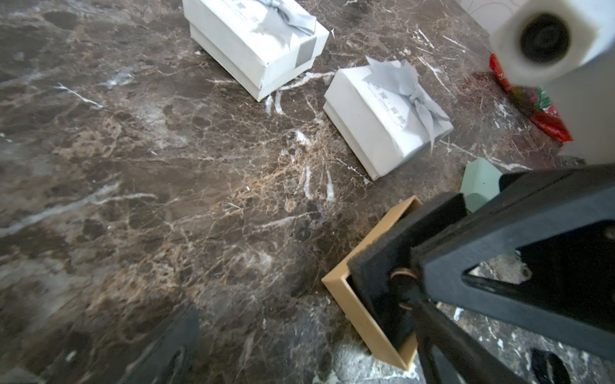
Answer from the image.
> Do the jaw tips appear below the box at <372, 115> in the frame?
Yes.
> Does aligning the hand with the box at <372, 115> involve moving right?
Yes
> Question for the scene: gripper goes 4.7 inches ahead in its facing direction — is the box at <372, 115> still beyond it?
No
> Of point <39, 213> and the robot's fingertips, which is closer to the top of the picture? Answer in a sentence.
Point <39, 213> is closer to the top edge than the robot's fingertips.
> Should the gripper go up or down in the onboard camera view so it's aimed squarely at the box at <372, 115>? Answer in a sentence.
Aiming the end effector at the box at <372, 115> requires, in the camera image, a move up.
